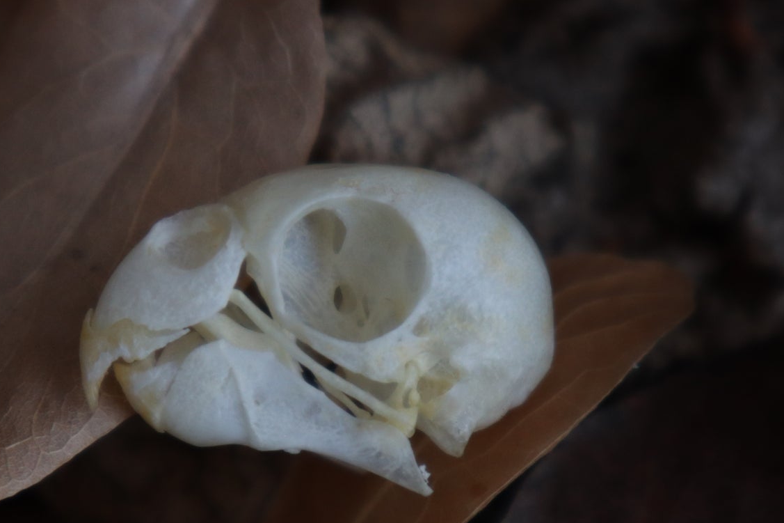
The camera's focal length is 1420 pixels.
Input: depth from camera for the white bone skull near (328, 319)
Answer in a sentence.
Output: I'd estimate 9.2cm.
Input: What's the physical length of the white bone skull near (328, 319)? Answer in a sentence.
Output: I'd guess 2.9cm.
